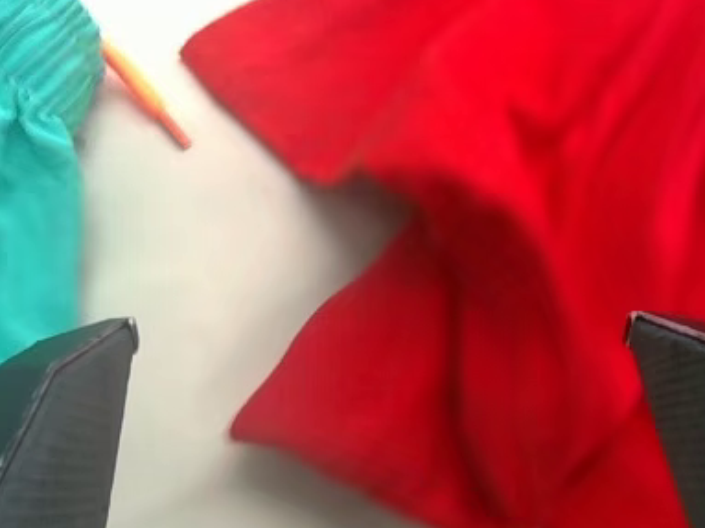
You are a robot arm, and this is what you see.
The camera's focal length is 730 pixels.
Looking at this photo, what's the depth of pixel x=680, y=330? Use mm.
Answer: Estimated at 92 mm.
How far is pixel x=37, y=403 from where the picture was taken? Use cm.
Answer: 6.6 cm from the camera.
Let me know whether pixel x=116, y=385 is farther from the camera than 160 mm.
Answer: No
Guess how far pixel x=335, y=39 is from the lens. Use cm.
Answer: I'd estimate 19.1 cm.
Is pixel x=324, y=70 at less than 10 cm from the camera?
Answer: No
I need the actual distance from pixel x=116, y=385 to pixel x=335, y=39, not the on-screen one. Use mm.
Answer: My estimate is 127 mm.
